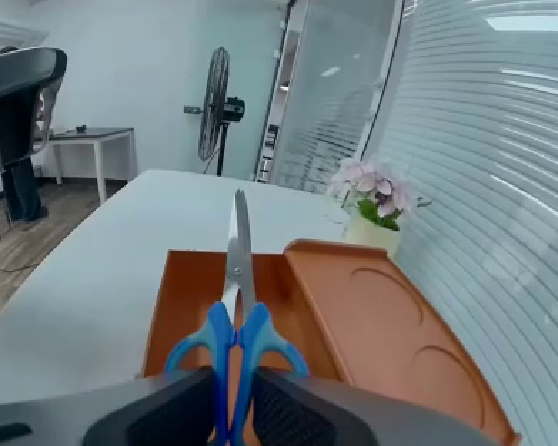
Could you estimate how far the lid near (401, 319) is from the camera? 176 mm
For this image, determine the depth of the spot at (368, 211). 386 mm
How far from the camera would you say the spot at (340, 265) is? 217 mm
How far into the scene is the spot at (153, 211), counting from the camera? 362 mm
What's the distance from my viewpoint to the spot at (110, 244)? 243 mm
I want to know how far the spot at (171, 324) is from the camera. 162 mm
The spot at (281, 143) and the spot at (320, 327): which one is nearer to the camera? The spot at (320, 327)
